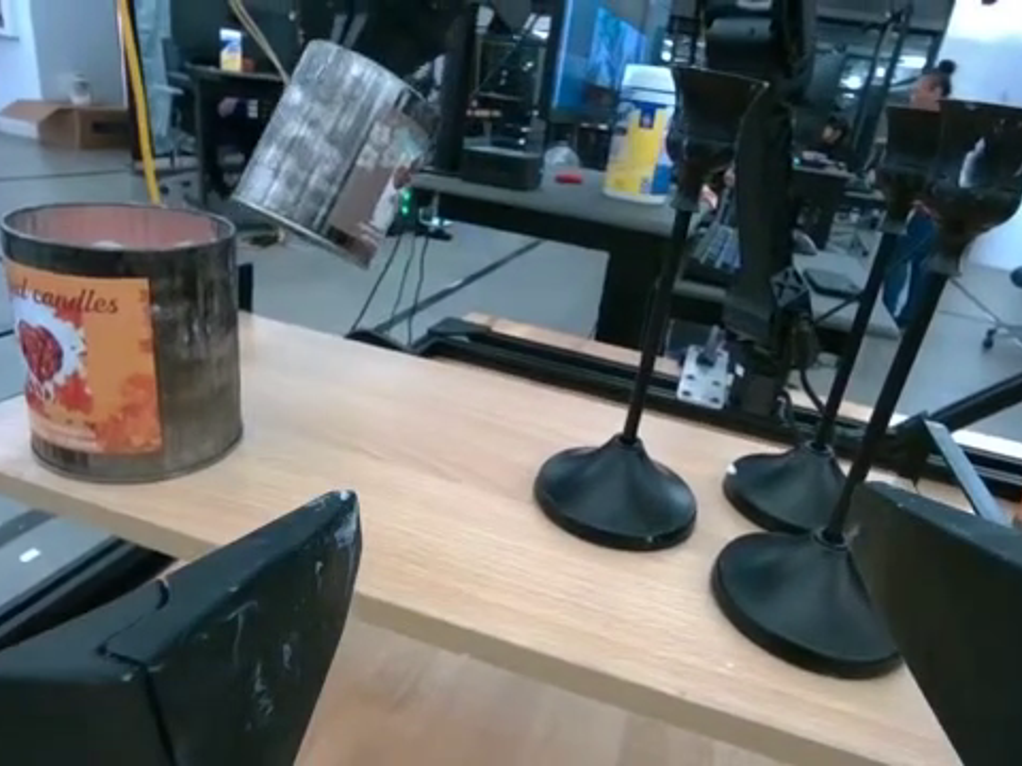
Grasp planning: width of the orange label? The orange label is roughly 43mm across.
what depth is the orange label at The depth at the orange label is 224mm.
